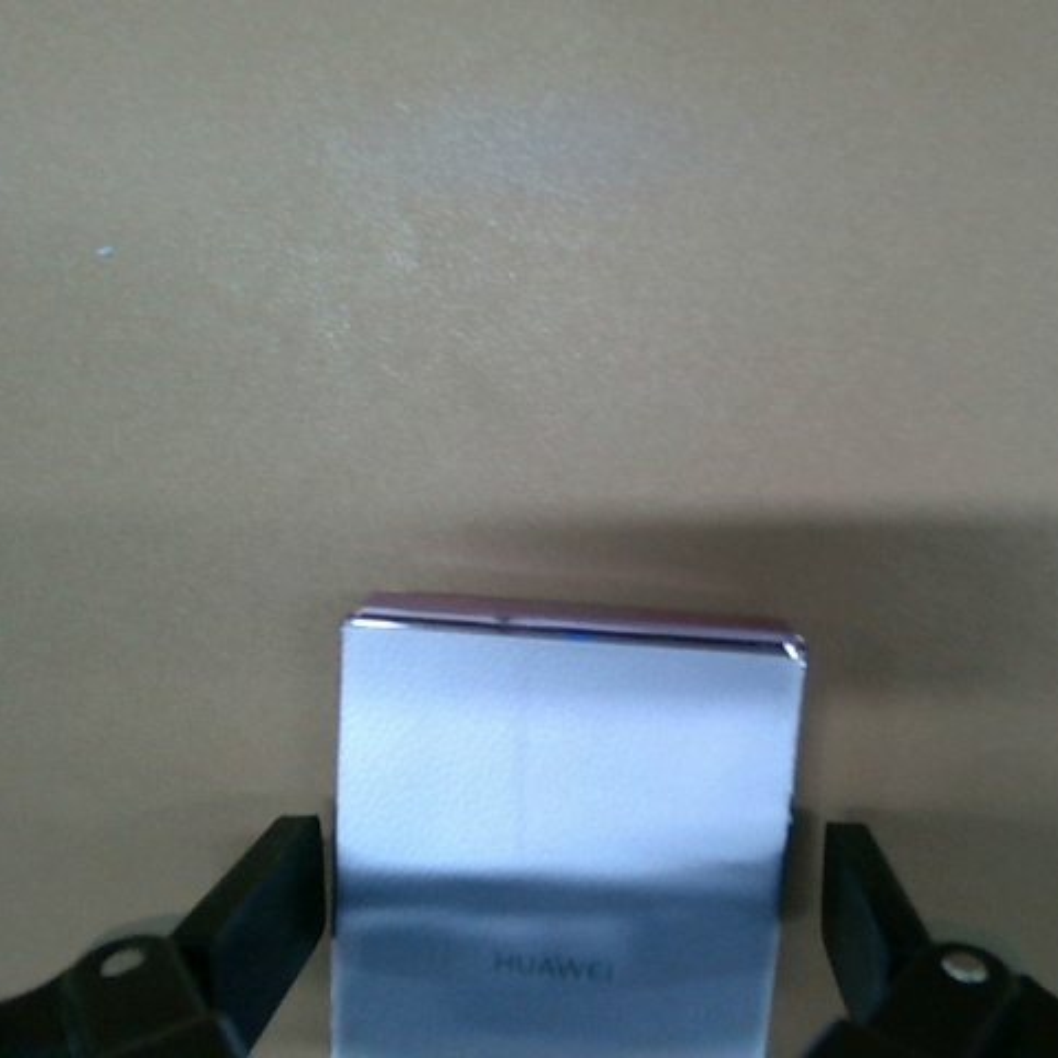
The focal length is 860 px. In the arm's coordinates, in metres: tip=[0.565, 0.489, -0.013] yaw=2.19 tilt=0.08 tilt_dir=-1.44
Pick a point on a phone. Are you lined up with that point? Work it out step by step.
Phone: at (567, 829)
Spot straight below the gripper: (581, 842)
Gap right in the image ≈ 0.001 m
Gap up in the image ≈ 0.014 m
Image right, in the arm's axes = (cos(yaw), sin(yaw)) = (cos(2.19), sin(2.19)) = (-0.580, 0.814)
Image up, in the arm's axes = (-sin(yaw), cos(yaw)) = (-0.814, -0.580)
Move = gap right × image right + gap up × image up = 0.001 × (-0.580, 0.814) + 0.014 × (-0.814, -0.580) = (-0.012, -0.007) m
Goal = tip + move = (0.565, 0.489) + (-0.012, -0.007) = (0.553, 0.482) m
Distance to move = √((-0.012)² + (-0.007)²) = 0.014 m
Lined up (within 0.02 m)? 0.014 < 0.02, so yes
